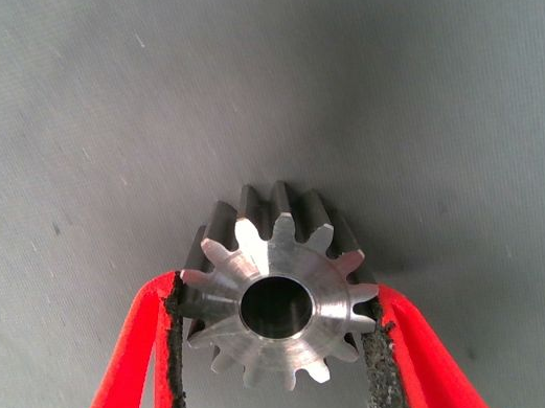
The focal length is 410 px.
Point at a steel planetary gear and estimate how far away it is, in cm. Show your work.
Location: (270, 297)
Opposite edges: (185, 286), (376, 286)
Apparent size = 376 - 185 = 191 px
Real size ≈ 3.9 cm
Depth = focal length * real size / apparent size = 410 * 3.9 / 191 = 8.4 cm
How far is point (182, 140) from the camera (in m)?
0.100
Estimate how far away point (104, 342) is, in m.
0.120
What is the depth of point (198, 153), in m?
0.101
